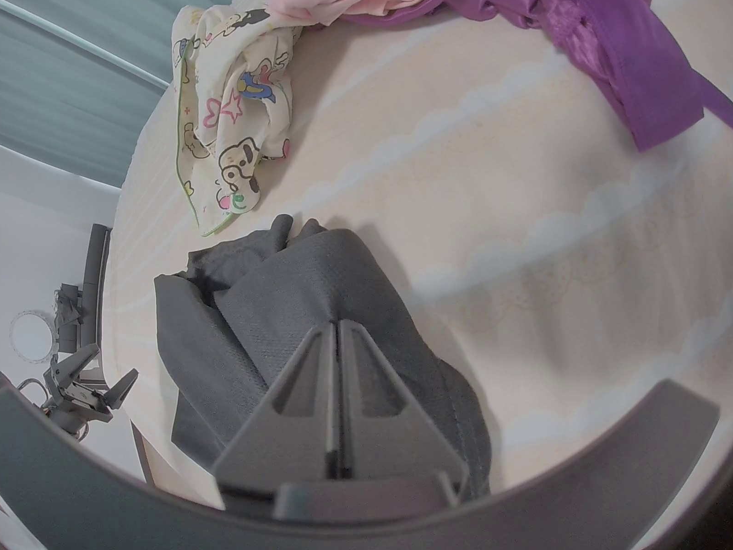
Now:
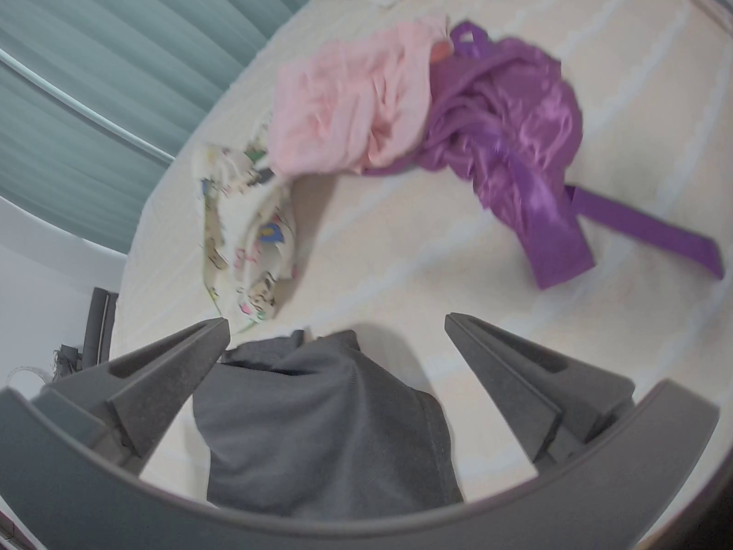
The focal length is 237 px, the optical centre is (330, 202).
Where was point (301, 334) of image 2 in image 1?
[286, 222]
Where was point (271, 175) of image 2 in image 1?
[264, 16]
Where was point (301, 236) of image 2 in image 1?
[299, 108]
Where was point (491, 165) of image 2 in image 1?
out of view
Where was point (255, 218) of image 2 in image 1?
[237, 60]
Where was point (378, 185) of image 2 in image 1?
[404, 38]
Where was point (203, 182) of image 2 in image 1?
[183, 43]
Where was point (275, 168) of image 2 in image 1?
[271, 8]
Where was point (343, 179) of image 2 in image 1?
[358, 40]
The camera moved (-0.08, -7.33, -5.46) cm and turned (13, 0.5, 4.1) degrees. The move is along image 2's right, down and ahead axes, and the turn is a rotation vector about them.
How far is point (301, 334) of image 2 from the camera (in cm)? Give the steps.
Same point in image 1: (286, 222)
Lens distortion: too large to triangulate
Estimated depth ≈ 20.4 cm
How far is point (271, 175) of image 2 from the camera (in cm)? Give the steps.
Same point in image 1: (264, 16)
Lens distortion: too large to triangulate
Estimated depth ≈ 22.6 cm
